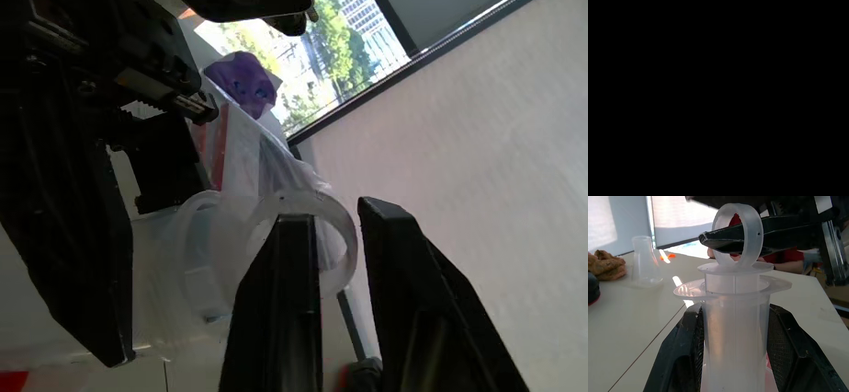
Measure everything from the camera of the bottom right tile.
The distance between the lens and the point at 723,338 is 8.7 centimeters.
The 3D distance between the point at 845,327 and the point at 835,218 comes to 38.9 centimeters.
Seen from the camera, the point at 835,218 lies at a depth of 8.5 centimeters.
